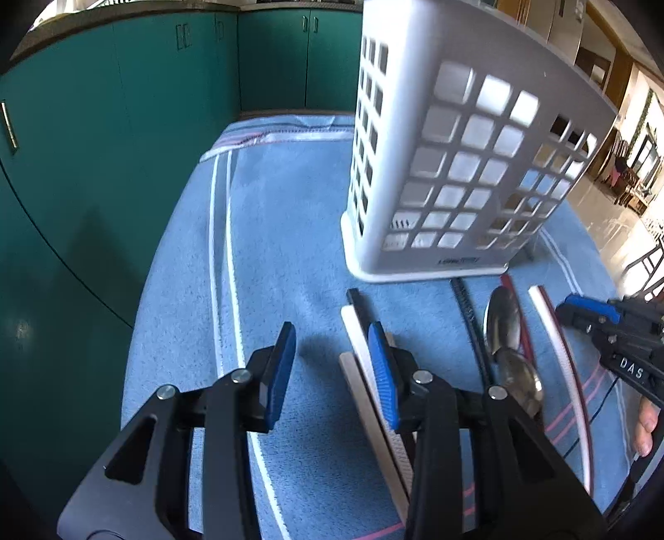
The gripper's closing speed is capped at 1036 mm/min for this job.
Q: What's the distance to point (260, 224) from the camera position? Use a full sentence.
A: Point (260, 224) appears at a camera distance of 182 mm.
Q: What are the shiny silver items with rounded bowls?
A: Metal spoons
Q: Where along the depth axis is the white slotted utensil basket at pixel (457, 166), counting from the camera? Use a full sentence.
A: The white slotted utensil basket at pixel (457, 166) appears at a camera distance of 93 mm.
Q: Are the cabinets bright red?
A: No, the cabinets are green.
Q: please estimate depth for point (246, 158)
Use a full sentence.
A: The z-distance from the camera to point (246, 158) is 230 mm.
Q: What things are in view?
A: In view are a white basket with square holes, spoons, thin black, white and red sticks, a blue striped cloth, green cabinets, black grippers with blue tips and part of a person's hand.
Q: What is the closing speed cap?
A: The closing speed is capped at 1036 mm/min.
